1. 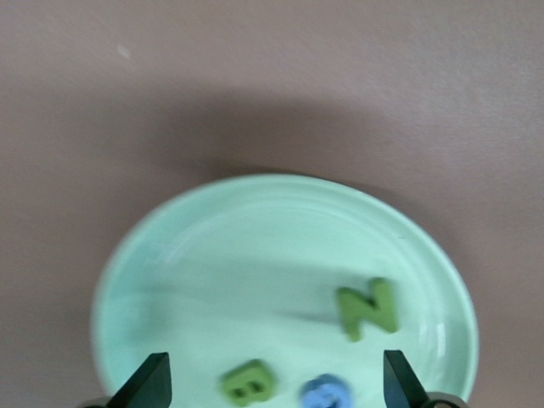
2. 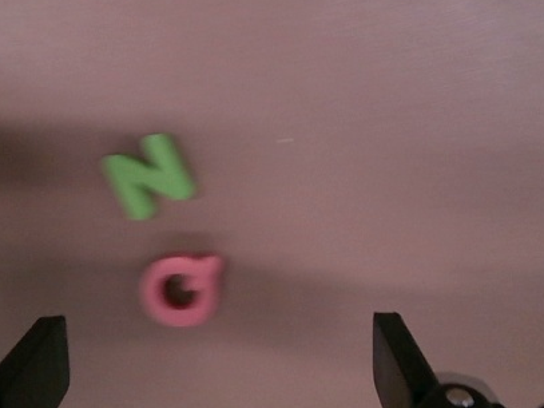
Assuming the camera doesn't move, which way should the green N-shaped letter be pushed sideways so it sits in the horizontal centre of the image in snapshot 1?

Left.

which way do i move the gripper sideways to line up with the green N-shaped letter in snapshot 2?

Left.

